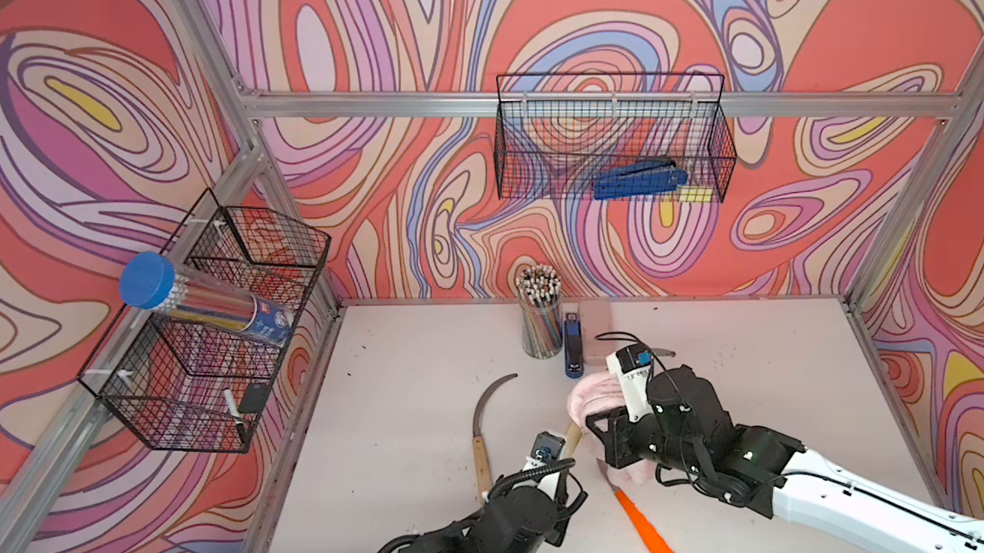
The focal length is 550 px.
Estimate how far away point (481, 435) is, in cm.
100.3
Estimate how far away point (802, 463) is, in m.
0.54
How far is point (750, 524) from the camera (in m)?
0.90
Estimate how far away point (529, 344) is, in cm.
110.5
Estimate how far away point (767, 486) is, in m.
0.53
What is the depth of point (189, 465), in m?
0.81
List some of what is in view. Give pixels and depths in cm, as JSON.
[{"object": "blue cap pencil tube", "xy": [248, 311], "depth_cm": 74.2}, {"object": "blue stapler", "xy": [573, 328], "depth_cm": 114.0}, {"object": "cup of coloured pencils", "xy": [541, 324], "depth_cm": 105.1}]
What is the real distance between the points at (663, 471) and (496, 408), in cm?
46.1
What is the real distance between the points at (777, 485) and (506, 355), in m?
0.69
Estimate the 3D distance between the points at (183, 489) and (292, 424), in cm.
28.5
